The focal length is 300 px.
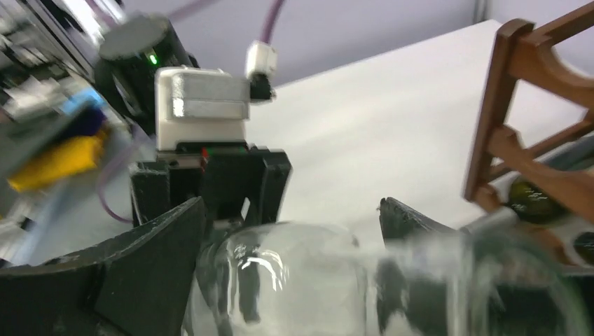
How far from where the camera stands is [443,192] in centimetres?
47.8

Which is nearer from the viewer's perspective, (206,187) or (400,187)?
(206,187)

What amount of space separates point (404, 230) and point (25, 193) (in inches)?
36.79

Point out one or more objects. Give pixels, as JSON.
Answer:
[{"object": "bottle", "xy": [294, 280]}]

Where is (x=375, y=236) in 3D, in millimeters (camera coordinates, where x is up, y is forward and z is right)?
(-103, 459, 122)

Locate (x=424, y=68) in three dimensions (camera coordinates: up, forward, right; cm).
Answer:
(23.5, 70.1, 30.1)

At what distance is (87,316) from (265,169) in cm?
15.5

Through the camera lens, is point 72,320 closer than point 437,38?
Yes

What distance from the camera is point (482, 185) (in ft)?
1.41

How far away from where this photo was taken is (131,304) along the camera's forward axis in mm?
81

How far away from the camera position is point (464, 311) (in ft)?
0.25

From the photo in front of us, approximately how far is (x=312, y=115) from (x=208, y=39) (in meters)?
0.34

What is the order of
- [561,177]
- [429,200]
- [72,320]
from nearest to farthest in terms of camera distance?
[72,320] < [561,177] < [429,200]

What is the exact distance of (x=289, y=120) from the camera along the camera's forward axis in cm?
70.3

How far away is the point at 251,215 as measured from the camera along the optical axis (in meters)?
0.23

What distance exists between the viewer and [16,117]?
0.87 m

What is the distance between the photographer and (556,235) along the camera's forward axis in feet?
1.21

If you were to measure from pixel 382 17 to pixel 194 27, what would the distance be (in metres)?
0.48
